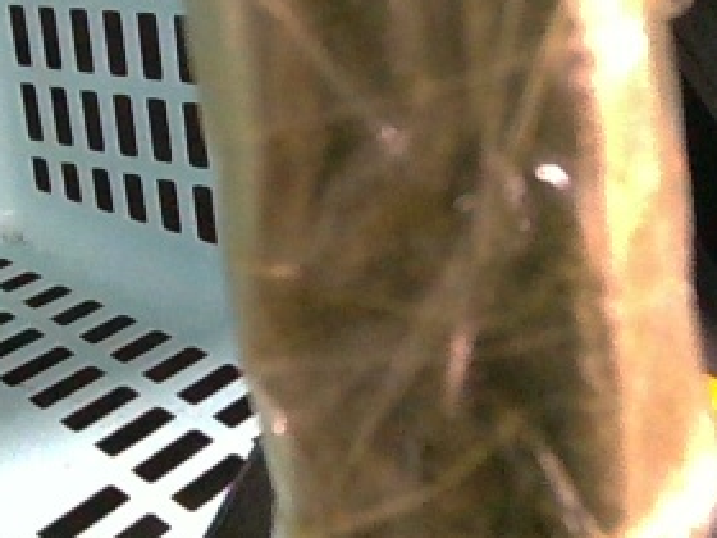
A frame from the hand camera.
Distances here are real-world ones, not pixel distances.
How far from the spot at pixel (x=37, y=480) is the spot at pixel (x=126, y=198)?
103 mm

The spot at pixel (x=126, y=198) is less than 140 mm from camera, true? Yes or no?
no

What's the straight distance from the spot at pixel (x=24, y=144) over to the spot at pixel (x=185, y=385)?
114 mm

If I'm looking through this camera, how far away is the spot at pixel (x=131, y=139)?
329 mm

Give me the range from the camera to the spot at pixel (x=185, y=385).
311 mm

Any idea how far the spot at pixel (x=154, y=226) is from the spot at pixel (x=201, y=385)?
60 mm

Which is farther out, the spot at pixel (x=37, y=480) or the spot at pixel (x=154, y=226)?
the spot at pixel (x=154, y=226)

